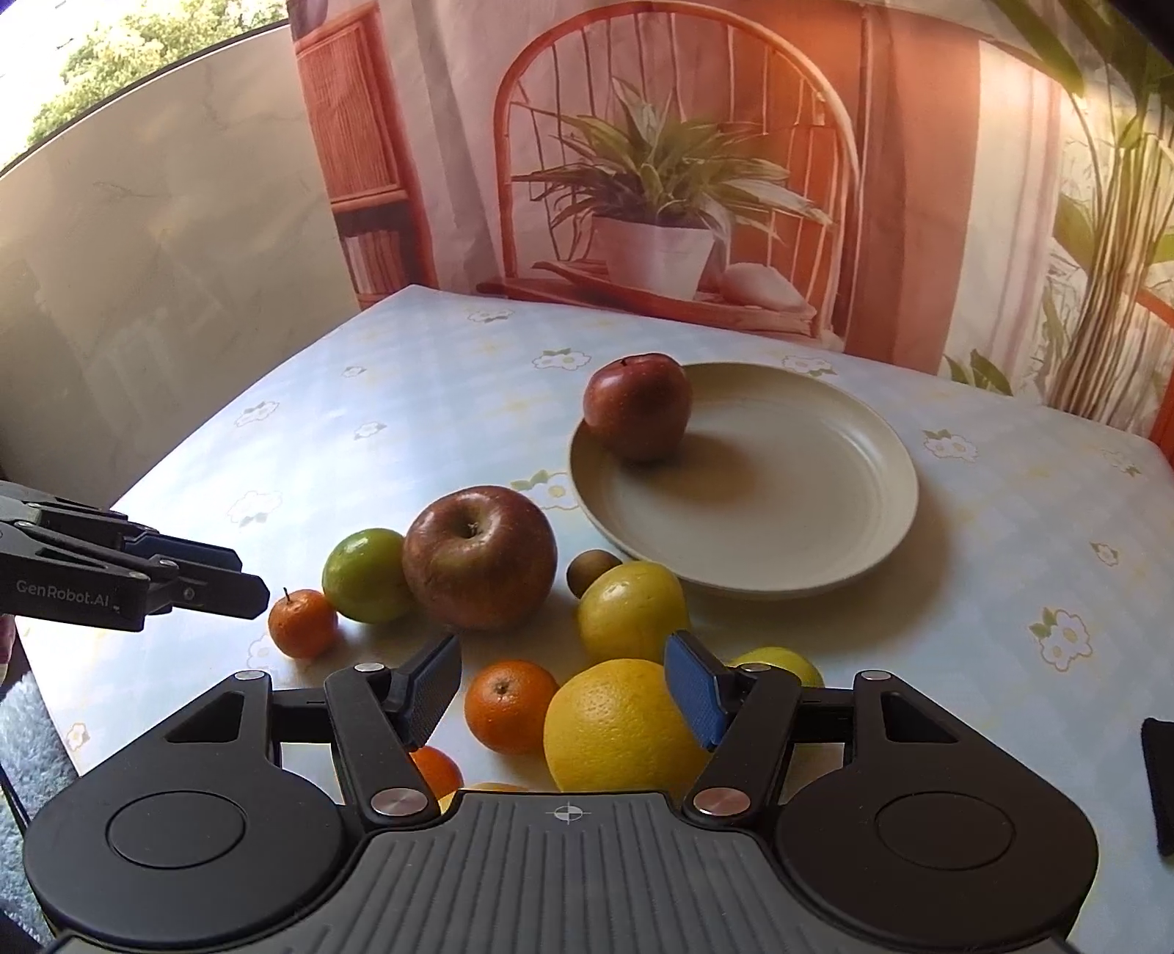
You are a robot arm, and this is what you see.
**From this vantage point, how far off is the red apple at pixel <478, 551>? Reply in plain English.**
Estimated at 0.21 metres.

**What's the distance from my viewpoint to the green fruit at pixel <365, 584>? Reply in plain English.**
Close to 0.23 metres.

**What depth does the camera see the cream plate at pixel <789, 488> at? Reply in plain English.**
Looks like 0.29 metres.

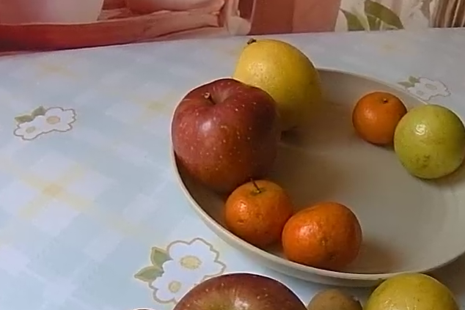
**From this vantage point, how far off is the red apple at pixel <225, 127>? Reply in plain English.**
Estimated at 0.27 metres.

